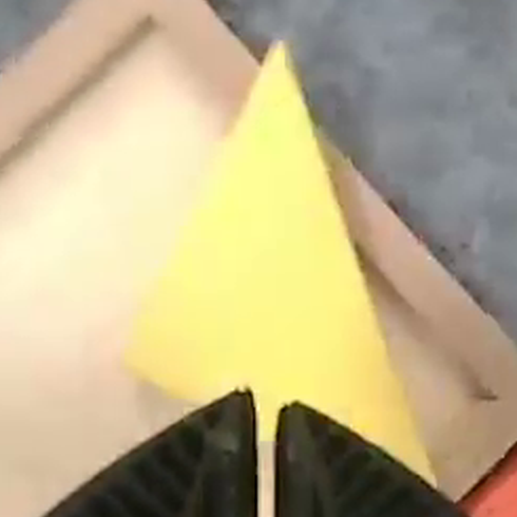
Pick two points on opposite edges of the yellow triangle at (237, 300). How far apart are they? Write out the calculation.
Physical size ≈ 4.9 cm
Endpoints: (133, 336), (358, 260)
Apparent size = sqrt((358 - 133)^2 + (336 - 260)^2) = 237 px
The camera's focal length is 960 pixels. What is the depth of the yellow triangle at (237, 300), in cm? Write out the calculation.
Distance from the camera = focal length * physical size / apparent size = 960 * 4.9 / 237 = 19.8 cm
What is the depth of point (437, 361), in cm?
20.1
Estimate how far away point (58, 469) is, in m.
0.20
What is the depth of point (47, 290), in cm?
19.6
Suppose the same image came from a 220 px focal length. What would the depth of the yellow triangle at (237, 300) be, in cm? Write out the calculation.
Distance from the camera = focal length * physical size / apparent size = 220 * 4.9 / 237 = 4.5 cm
